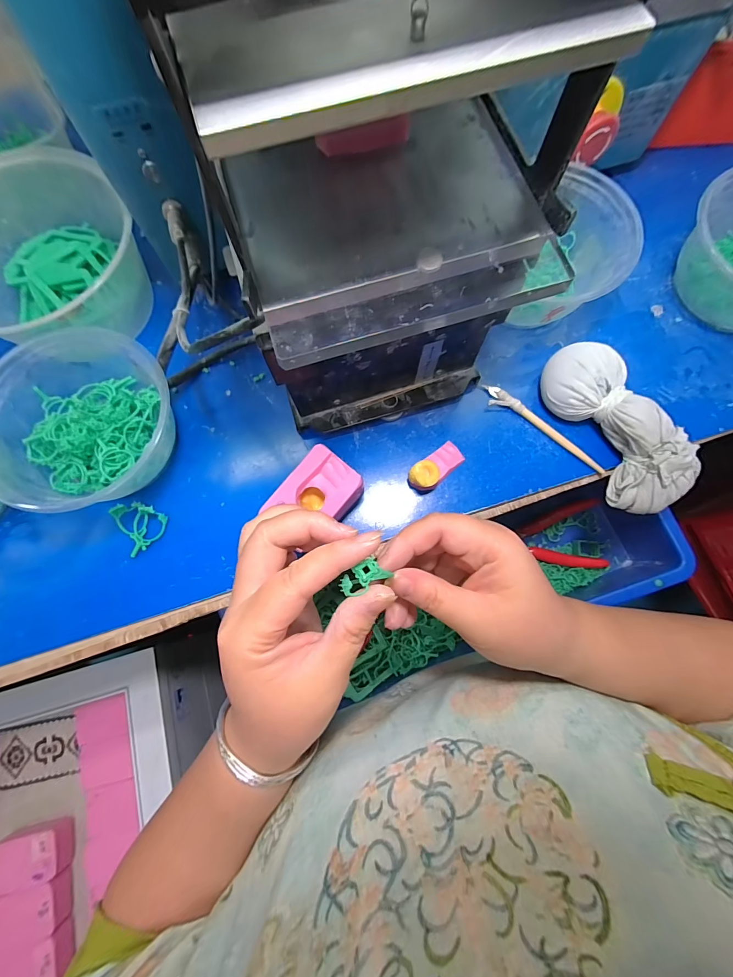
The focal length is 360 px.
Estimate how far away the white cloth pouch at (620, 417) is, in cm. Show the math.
Edges: (550, 357), (675, 503)
Real span across the line of sight ≈ 14.7 cm
Span in the image = sqrt((675 - 550)^2 + (503 - 357)^2) = 192 px
Distance = focal length * real span / span in the image = 360 * 14.7 / 192 = 27.6 cm
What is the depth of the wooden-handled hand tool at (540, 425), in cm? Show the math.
Edges: (488, 397), (604, 470)
Real span across the line of sight ≈ 11.3 cm
Span in the image = sqrt((604 - 488)^2 + (470 - 397)^2) = 137 px
Distance = focal length * real span / span in the image = 360 * 11.3 / 137 = 29.7 cm
